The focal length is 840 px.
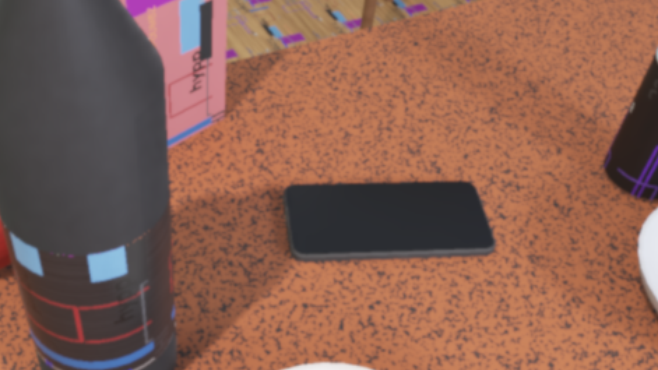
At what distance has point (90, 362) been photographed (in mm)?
470

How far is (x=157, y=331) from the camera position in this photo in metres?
0.48

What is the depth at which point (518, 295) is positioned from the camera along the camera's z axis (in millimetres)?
621

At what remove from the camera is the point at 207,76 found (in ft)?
2.22

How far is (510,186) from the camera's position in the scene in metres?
0.70

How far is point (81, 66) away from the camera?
346mm

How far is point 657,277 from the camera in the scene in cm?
63.2

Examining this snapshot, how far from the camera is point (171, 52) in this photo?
62.9 cm

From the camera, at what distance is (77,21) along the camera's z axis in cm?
34.2
